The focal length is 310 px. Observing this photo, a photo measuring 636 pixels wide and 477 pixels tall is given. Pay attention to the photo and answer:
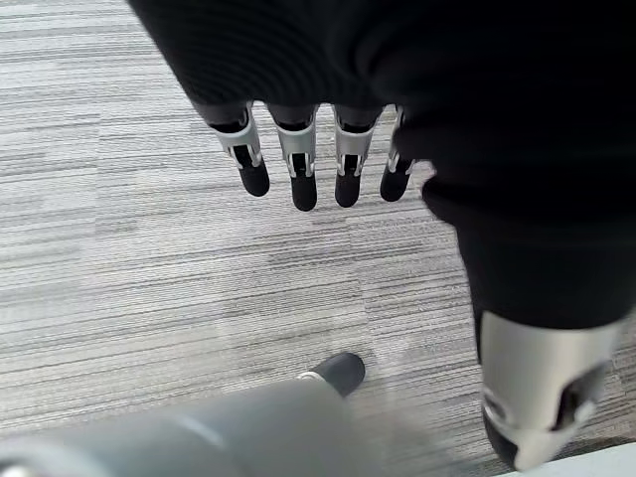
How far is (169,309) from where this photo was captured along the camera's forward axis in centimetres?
53.8

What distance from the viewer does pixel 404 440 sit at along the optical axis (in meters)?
0.51

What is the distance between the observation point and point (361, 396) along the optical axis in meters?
0.53

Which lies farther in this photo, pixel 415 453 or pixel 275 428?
pixel 415 453

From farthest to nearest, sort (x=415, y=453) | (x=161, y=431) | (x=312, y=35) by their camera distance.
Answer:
(x=415, y=453), (x=161, y=431), (x=312, y=35)

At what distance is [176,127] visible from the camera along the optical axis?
63.6 centimetres

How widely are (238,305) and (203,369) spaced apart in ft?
0.38

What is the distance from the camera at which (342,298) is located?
1.869 feet

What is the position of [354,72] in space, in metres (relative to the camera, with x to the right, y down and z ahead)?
(0.006, -0.035, 0.059)

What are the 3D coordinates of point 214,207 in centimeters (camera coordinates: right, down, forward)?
(-21.3, -9.4, 59.7)

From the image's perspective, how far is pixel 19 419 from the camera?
0.47 meters

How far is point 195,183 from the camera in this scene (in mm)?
606

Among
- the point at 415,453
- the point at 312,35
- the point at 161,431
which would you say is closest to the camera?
the point at 312,35

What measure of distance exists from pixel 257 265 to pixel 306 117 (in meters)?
0.47

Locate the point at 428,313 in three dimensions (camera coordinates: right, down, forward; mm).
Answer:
(191, 105, 573)

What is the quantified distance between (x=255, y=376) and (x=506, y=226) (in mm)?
528

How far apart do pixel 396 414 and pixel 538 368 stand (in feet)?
1.71

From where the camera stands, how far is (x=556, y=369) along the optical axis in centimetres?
6.3

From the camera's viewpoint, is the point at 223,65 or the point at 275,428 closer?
the point at 223,65

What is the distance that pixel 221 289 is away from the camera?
1.824 ft

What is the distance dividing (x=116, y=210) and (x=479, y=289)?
2.182ft

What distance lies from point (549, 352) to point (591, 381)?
1.2 centimetres

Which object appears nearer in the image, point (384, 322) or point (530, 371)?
point (530, 371)
